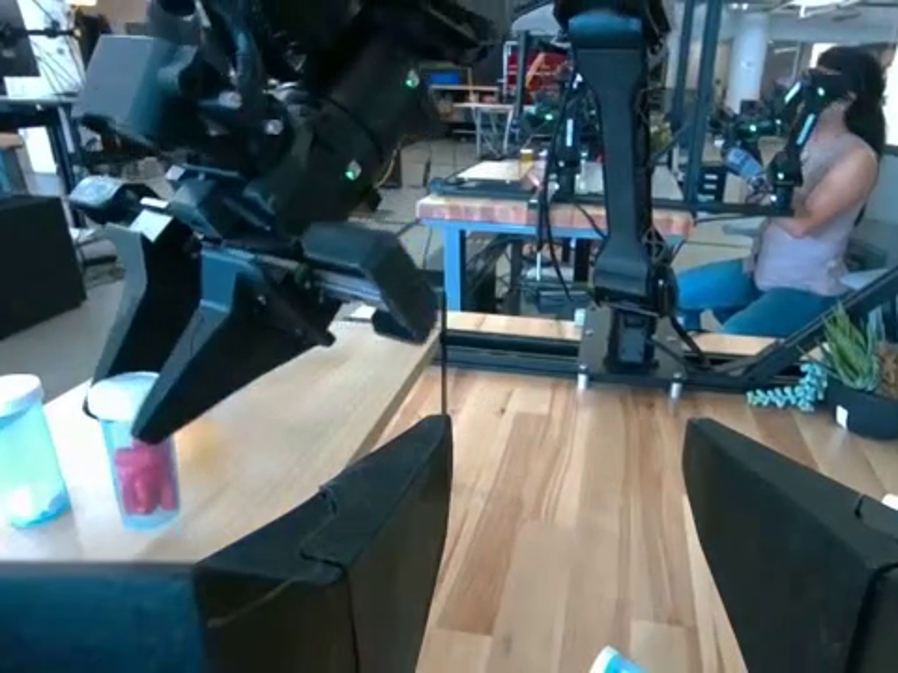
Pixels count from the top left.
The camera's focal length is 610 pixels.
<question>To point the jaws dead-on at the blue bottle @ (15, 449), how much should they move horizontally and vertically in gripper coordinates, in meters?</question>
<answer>You'd move 0.216 meters left and 0.068 meters down.</answer>
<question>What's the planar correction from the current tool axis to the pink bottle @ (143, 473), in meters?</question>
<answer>Go 0.165 meters left and 0.078 meters down.</answer>
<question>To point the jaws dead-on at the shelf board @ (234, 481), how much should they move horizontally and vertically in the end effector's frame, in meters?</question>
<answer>Move 0.153 meters left and 0.110 meters down.</answer>
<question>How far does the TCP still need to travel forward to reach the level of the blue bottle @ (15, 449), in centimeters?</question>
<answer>11.5 centimeters ahead.</answer>
